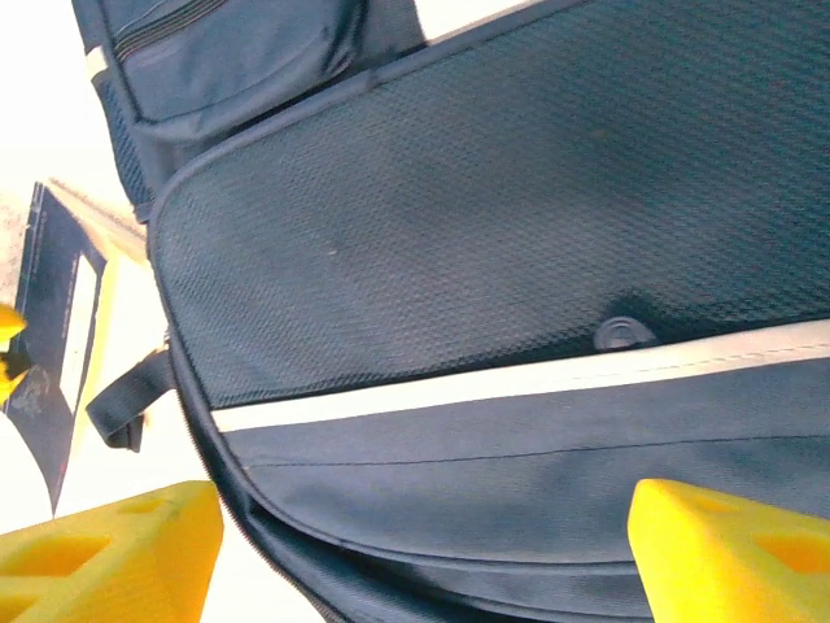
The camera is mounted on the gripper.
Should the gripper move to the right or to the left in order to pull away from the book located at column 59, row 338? right
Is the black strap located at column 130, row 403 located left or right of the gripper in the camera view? left
